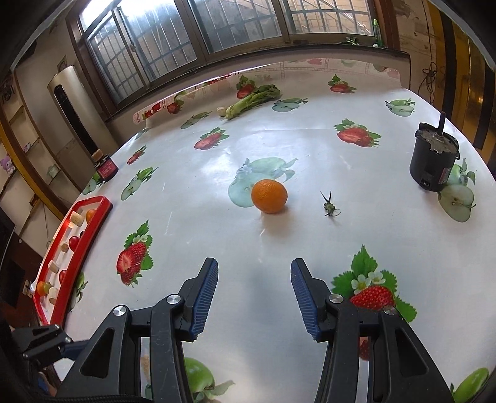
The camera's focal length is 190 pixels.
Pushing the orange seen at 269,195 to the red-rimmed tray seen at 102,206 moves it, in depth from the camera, farther
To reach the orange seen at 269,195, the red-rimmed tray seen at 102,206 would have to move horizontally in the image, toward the right.
